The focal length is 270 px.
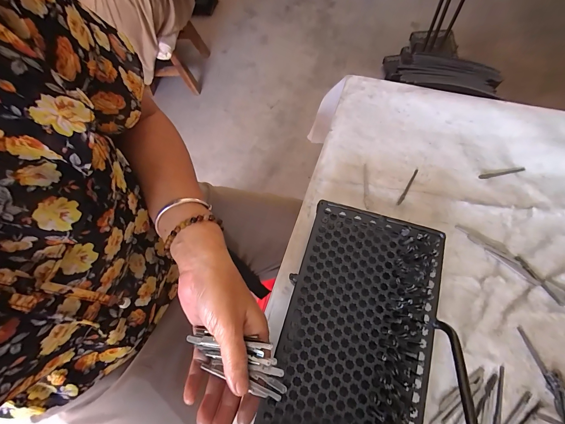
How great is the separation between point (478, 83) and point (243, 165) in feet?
2.923

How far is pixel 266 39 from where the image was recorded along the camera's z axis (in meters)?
1.301

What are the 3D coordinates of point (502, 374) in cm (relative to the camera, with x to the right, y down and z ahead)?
(24.7, 18.2, 30.6)

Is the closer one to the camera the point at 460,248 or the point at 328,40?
the point at 460,248

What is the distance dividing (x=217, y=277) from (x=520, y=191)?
0.423 m

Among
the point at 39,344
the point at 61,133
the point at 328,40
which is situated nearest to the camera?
the point at 61,133

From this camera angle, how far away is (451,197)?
379 millimetres

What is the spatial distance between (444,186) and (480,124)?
133 millimetres

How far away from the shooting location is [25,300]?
0.192m

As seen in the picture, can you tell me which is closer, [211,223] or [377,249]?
[211,223]

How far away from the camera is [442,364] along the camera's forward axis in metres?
0.312

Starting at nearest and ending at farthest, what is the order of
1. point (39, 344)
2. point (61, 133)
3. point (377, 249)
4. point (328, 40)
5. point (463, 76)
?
point (61, 133) < point (39, 344) < point (377, 249) < point (463, 76) < point (328, 40)

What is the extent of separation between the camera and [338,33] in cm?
135.7

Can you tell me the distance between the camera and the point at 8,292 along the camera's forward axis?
0.621 feet

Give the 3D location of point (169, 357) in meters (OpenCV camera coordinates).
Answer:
(-0.155, 0.199, 0.374)

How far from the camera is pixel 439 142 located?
0.414 meters

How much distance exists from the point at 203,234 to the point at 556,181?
48.2 centimetres

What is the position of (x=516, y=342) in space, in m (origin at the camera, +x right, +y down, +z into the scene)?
(0.270, 0.150, 0.316)

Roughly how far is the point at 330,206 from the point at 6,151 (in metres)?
0.275

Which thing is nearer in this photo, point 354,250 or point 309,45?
point 354,250

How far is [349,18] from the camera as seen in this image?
4.513 feet

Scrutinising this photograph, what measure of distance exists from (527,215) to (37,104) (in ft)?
1.715

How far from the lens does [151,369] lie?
1.184ft
